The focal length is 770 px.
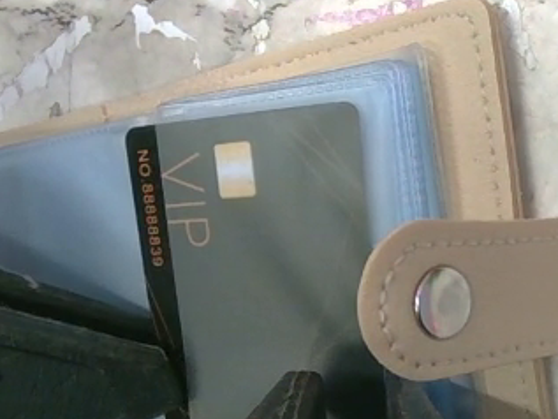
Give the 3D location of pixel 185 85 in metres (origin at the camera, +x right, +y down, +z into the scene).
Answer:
(-0.020, -0.027, 0.180)

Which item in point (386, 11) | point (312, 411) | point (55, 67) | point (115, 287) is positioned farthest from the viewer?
point (55, 67)

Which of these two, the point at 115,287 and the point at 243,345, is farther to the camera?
the point at 115,287

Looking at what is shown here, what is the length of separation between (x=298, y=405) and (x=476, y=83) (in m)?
0.063

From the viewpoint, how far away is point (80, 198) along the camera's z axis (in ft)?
0.619

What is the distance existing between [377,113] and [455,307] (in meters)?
0.050

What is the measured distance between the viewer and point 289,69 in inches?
6.17

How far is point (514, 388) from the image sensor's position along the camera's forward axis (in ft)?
0.437

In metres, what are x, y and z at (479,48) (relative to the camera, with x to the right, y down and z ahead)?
(0.035, -0.028, 0.133)

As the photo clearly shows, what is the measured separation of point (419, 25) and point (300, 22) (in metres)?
0.030

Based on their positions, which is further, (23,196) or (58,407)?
(23,196)

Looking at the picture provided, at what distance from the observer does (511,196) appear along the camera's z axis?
12.9 centimetres

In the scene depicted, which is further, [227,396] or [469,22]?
[227,396]

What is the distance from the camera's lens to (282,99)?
0.500 feet

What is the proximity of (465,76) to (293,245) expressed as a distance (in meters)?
0.047

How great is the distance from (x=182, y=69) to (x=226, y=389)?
2.87 inches

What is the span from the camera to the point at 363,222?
0.145 meters

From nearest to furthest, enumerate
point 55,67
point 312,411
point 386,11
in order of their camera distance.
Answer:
point 312,411 → point 386,11 → point 55,67

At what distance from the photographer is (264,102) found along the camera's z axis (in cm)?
15.4

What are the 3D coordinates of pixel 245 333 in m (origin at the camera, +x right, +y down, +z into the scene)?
(-0.007, 0.026, 0.161)

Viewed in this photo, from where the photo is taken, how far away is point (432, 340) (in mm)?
99

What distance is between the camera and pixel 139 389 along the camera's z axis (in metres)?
0.163
